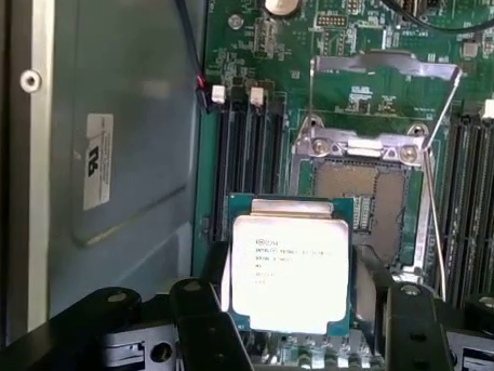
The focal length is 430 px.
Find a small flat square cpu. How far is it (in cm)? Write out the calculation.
Pixel: (288, 257)
Edges: (290, 199), (290, 332)
Apparent size = 332 − 199 = 133 px
Actual size ≈ 4.5 cm
Depth = focal length × actual size ÷ apparent size = 430 × 4.5 ÷ 133 = 14.5 cm
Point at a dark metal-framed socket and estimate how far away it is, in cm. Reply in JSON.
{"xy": [373, 190], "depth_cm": 22.6}
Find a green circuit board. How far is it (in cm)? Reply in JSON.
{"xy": [365, 8], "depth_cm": 22.5}
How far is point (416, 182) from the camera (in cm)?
22.5
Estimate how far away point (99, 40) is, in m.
0.13
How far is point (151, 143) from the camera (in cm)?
18.3
